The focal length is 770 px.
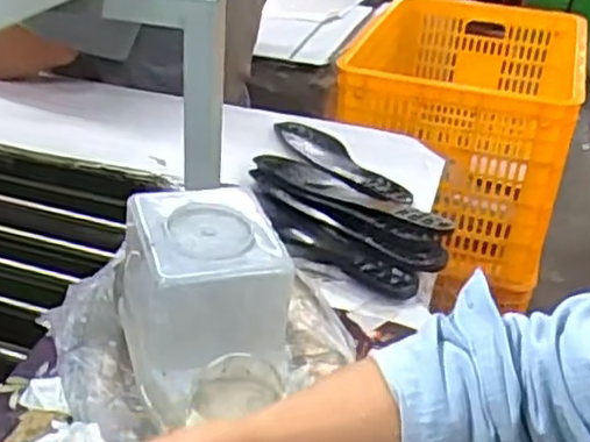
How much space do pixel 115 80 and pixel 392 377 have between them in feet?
3.17

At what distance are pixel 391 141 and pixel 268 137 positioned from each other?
0.18 metres

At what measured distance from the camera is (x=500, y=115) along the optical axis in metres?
1.32

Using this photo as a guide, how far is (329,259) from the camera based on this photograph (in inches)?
30.03

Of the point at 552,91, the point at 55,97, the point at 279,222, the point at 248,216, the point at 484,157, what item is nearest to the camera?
the point at 248,216

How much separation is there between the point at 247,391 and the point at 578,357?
0.870 feet

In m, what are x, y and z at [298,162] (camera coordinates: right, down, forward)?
(0.004, -0.075, 0.978)

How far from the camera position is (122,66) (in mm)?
1184

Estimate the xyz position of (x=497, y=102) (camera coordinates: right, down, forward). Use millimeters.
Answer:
(344, -201, 1318)

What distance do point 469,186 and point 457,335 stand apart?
1093 mm

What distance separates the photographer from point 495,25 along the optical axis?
76.48 inches

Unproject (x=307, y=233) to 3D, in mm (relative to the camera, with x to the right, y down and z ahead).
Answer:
(13, 13, 793)

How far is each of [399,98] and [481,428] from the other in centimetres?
102.8

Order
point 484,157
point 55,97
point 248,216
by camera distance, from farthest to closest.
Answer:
point 484,157 > point 55,97 > point 248,216

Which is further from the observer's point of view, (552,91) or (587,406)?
(552,91)

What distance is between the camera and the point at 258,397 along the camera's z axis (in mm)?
547

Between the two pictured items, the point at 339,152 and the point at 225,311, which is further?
the point at 339,152

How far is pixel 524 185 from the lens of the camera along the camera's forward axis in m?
1.40

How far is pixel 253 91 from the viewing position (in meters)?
1.62

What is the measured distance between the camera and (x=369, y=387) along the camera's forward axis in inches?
14.21

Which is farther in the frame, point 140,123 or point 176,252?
point 140,123

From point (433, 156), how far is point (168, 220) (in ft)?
1.92

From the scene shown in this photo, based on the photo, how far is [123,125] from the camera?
3.645 ft
